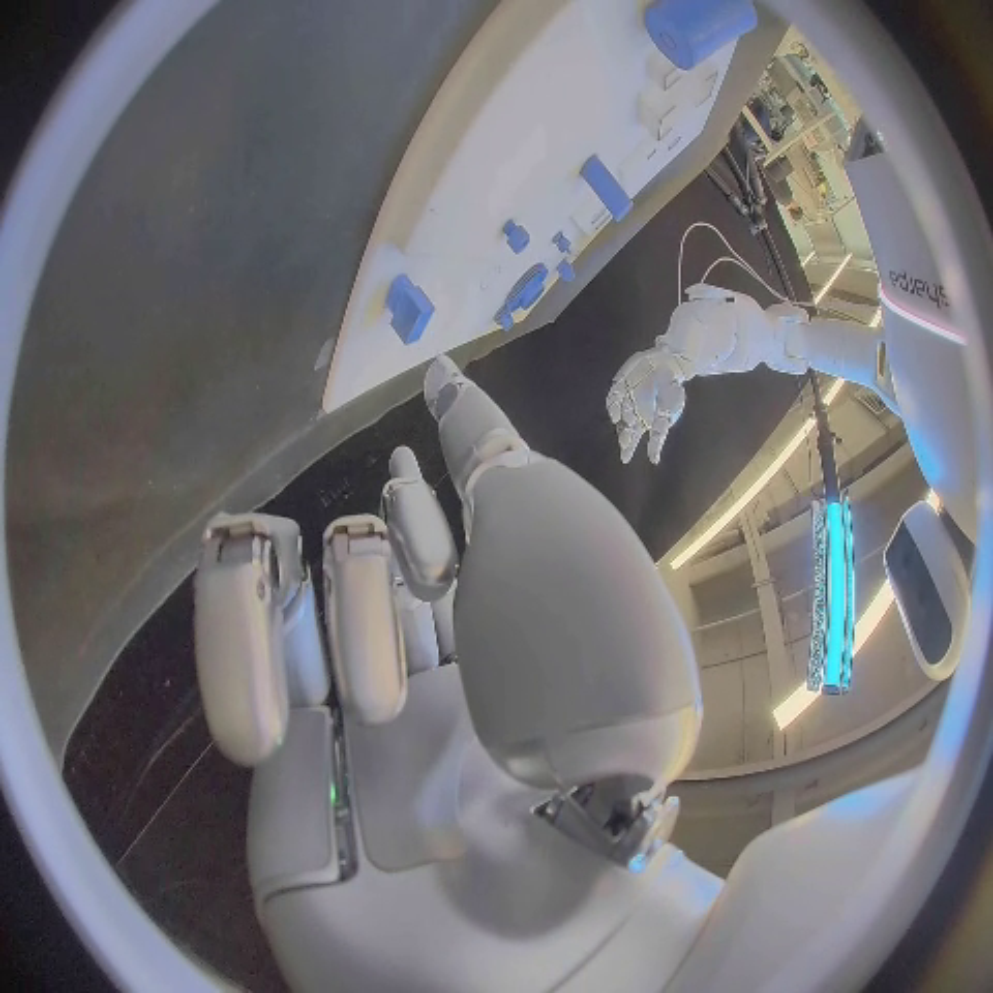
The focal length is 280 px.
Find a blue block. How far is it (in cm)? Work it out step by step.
Location: (408, 305)
Edge pixels: (391, 323), (424, 291)
Apparent size = √((424 − 391)² + (323 − 291)²) = 46 px
Real size ≈ 2.2 cm
Distance = focal length × real size / apparent size = 280 × 2.2 / 46 = 13.4 cm
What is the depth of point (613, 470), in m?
1.174
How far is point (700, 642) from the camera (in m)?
2.360
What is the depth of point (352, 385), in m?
0.186
